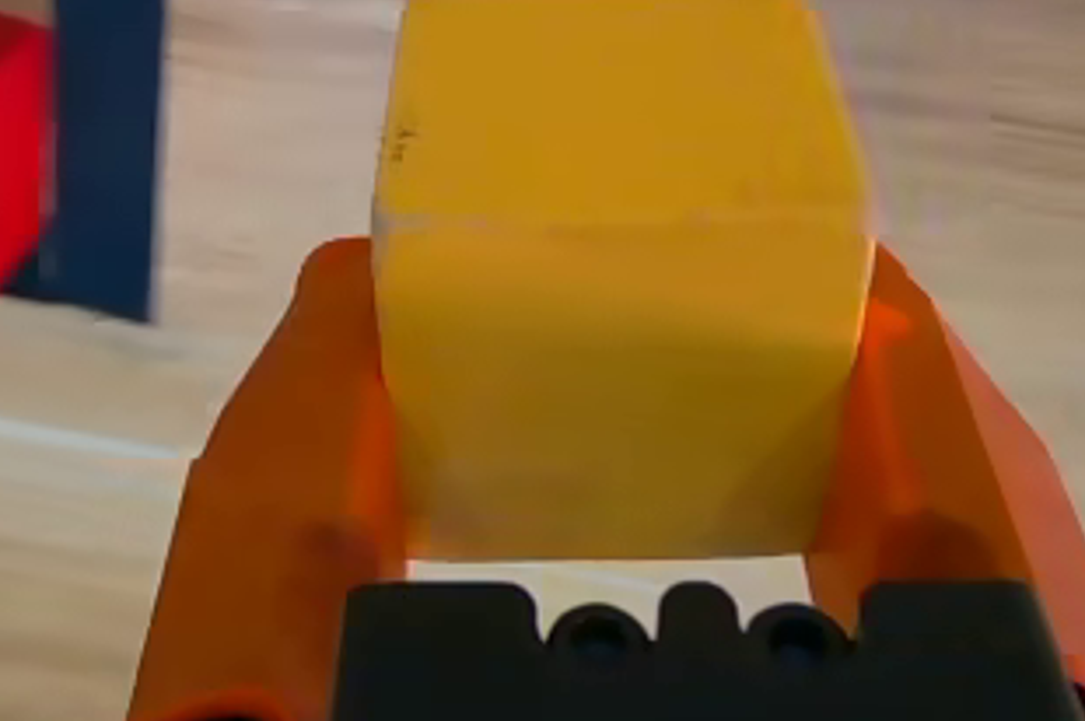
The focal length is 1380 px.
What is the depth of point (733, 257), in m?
0.11
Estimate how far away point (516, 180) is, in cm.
11.1
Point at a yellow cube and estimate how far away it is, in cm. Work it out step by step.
Location: (624, 197)
Endpoints: (376, 269), (866, 269)
Size in the image = 866 - 376 = 490 px
Actual size ~ 3.9 cm
Depth = focal length * actual size / size in the image = 1380 * 3.9 / 490 = 11.0 cm
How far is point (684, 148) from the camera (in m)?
0.11
